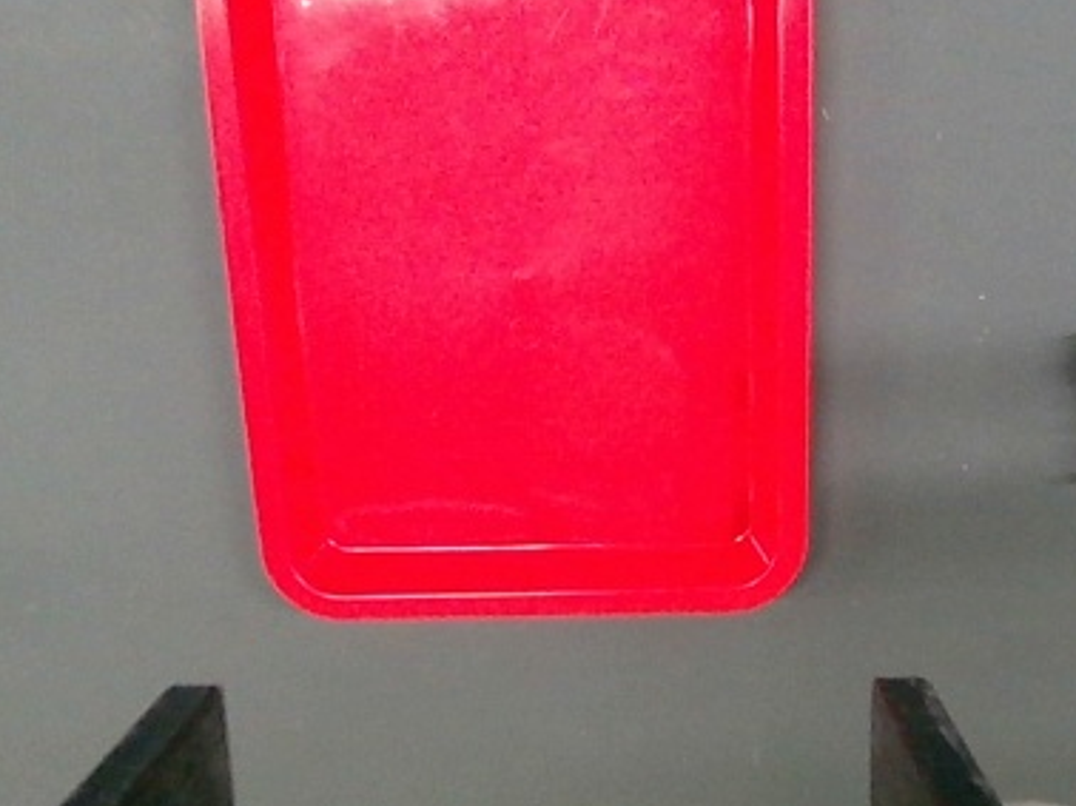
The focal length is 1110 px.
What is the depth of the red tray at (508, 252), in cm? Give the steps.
Real size ≈ 26.8 cm
Opposite edges: (227, 259), (813, 249)
Apparent size = √((813 - 227)² + (259 - 249)²) = 586 px
Distance from the camera = focal length × real size / apparent size = 1110 × 26.8 / 586 = 50.8 cm
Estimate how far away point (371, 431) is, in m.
0.55
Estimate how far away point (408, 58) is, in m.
0.50
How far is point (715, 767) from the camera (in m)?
0.59
